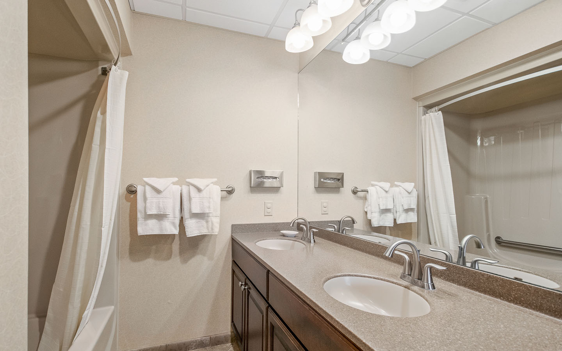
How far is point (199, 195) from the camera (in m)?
1.816
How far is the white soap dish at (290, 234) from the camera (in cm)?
198.3
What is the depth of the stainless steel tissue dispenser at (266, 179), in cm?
209.6
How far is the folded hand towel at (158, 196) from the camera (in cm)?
172.0
